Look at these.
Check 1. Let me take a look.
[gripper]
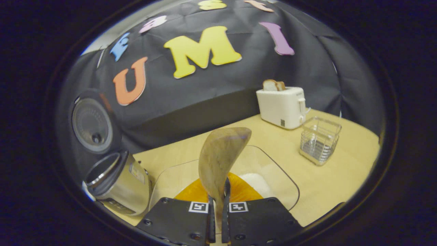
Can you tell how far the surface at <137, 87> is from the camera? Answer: 499 millimetres
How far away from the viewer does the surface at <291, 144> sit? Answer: 312 millimetres
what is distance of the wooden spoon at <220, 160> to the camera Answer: 81 millimetres
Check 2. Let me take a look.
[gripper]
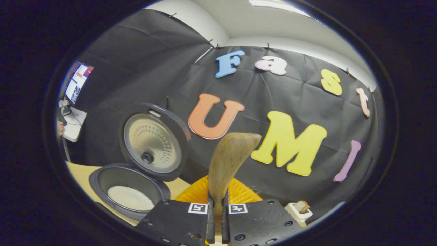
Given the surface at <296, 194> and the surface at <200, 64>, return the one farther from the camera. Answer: The surface at <200, 64>
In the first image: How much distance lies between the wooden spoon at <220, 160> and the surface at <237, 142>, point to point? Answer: 19 millimetres
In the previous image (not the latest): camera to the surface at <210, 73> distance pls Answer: 489 millimetres
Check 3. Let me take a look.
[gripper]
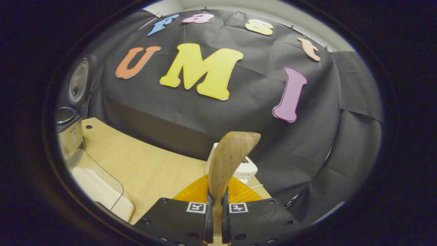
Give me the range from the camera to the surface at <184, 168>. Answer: 460 millimetres
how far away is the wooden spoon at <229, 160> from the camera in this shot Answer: 81 millimetres
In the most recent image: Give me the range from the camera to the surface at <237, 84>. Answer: 454 millimetres
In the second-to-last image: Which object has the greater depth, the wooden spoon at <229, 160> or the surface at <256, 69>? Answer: The surface at <256, 69>
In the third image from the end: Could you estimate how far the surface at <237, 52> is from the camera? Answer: 425 millimetres
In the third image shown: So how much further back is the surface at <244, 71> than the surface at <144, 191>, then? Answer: 201 millimetres
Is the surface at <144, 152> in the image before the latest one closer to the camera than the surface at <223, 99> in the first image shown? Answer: Yes
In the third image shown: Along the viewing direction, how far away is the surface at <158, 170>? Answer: 372 millimetres
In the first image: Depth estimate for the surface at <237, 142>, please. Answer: 80 millimetres
